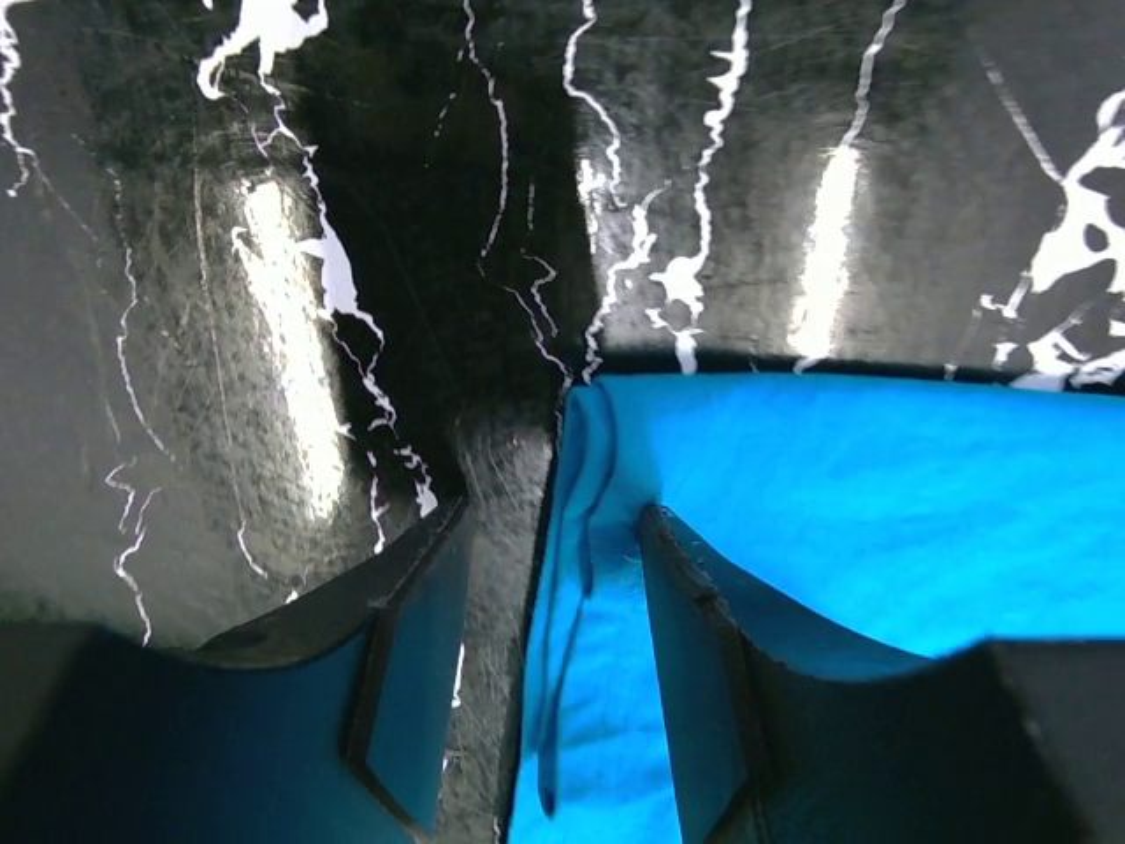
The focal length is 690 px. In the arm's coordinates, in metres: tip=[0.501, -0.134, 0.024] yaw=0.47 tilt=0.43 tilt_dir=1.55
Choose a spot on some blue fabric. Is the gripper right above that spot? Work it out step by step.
Blue fabric: pixel (939, 517)
Going straight down, the gripper lands at: (554, 510)
Gap right in the image ≈ 0.090 m
Gap up in the image ≈ -0.005 m
Image right, in the arm's axes = (cos(yaw), sin(yaw)) = (cos(0.47), sin(0.47)) = (0.892, 0.453)
Image up, in the arm's axes = (-sin(yaw), cos(yaw)) = (-0.453, 0.892)
Move = gap right * image right + gap up * image up = 0.090 * (0.892, 0.453) + (-0.005) * (-0.453, 0.892) = (0.083, 0.036) m
New position = tip + move = (0.501, -0.134) + (0.083, 0.036) = (0.584, -0.098) m
Distance to move = sqrt(0.083^2 + 0.036^2) = 0.090 m
Lined up (within 0.02 m)? 0.090 >= 0.02, so no
